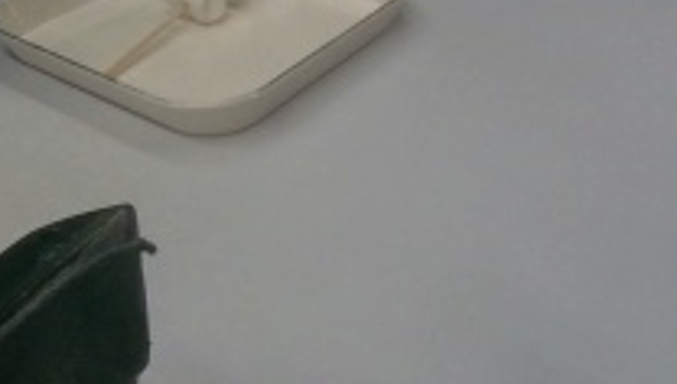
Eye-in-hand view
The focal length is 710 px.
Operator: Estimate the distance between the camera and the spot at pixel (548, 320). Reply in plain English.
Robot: The depth of the spot at pixel (548, 320) is 20.3 cm.
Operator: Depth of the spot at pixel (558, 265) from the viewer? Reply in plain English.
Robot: The distance between the lens and the spot at pixel (558, 265) is 21.9 cm.
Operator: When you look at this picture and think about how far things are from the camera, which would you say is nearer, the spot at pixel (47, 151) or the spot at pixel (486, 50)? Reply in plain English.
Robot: Between the spot at pixel (47, 151) and the spot at pixel (486, 50), the one closer to the camera is the spot at pixel (47, 151).
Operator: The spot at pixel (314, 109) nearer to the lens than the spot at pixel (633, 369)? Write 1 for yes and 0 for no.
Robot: 0
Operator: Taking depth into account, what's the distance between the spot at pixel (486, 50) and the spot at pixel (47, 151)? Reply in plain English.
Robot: The segment joining the spot at pixel (486, 50) and the spot at pixel (47, 151) has a length of 19.0 cm.
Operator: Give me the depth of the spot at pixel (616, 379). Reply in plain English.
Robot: Measured from the camera, the spot at pixel (616, 379) is 18.6 cm away.
